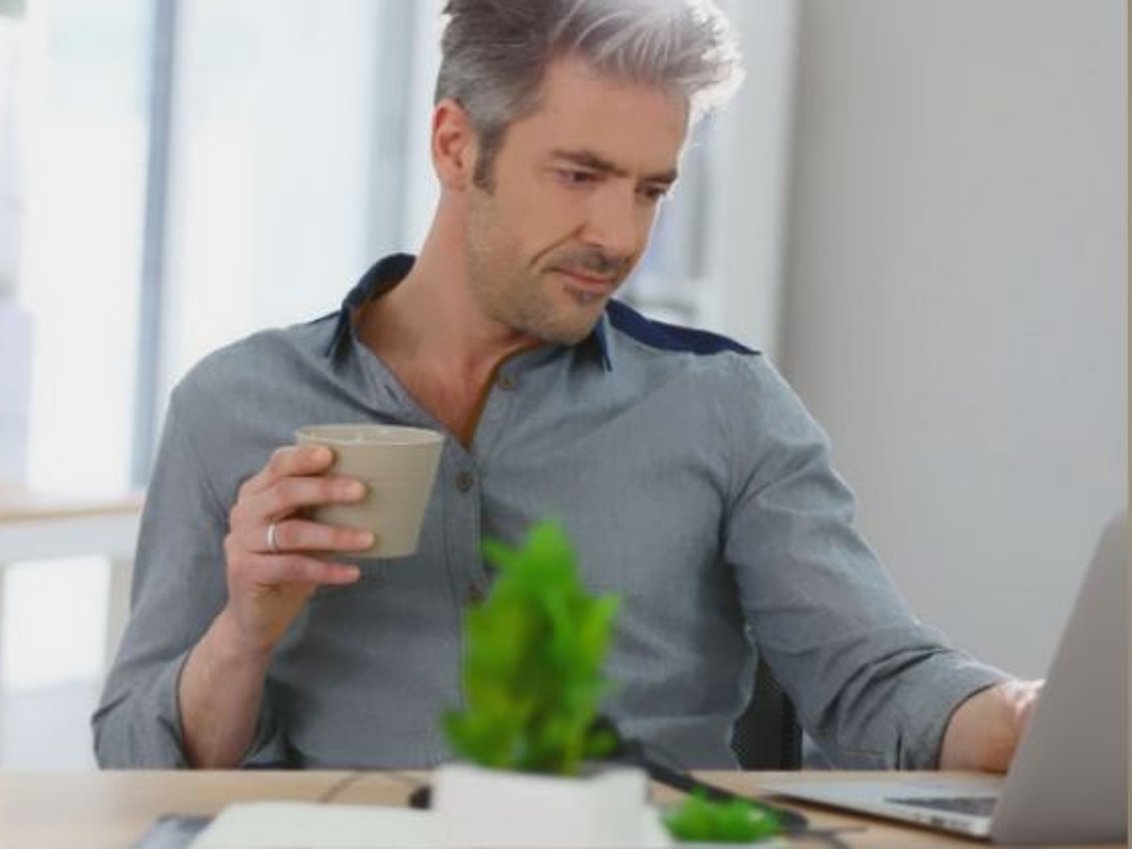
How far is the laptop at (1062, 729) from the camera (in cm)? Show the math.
Opposite edges: (770, 793), (1124, 515)
True size ≈ 25.8 cm
Apparent size = √((1124 − 770)² + (793 − 515)²) = 450 px
Focal length ≈ 3650 px
Distance = focal length × true size / apparent size = 3650 × 25.8 / 450 = 209.3 cm
